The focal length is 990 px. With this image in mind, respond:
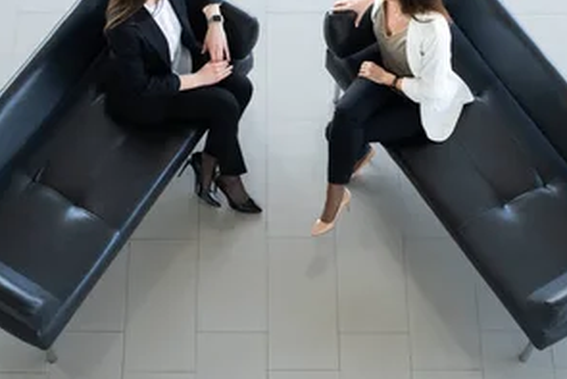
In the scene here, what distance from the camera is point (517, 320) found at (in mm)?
3414

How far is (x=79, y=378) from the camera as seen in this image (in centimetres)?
375

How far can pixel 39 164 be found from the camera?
3.60 meters

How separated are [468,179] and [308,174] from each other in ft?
2.55

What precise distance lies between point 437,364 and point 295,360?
0.54 metres

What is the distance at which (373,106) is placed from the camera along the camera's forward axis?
11.9 ft

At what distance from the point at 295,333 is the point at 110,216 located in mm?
863

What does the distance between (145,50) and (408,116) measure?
99cm

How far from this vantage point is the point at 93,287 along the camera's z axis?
360 centimetres

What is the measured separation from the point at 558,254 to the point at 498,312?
49 centimetres

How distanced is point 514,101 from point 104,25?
1.57m

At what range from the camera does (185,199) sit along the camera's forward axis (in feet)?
13.3

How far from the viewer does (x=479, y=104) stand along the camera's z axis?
3759 millimetres

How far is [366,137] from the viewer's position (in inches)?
144

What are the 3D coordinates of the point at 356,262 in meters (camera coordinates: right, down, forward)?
(0.29, 0.29, 3.96)

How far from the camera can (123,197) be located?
3.53 metres

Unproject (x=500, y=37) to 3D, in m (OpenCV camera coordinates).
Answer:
(0.81, -0.57, 3.65)

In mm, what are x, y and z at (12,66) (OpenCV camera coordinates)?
(-1180, -536, 4285)
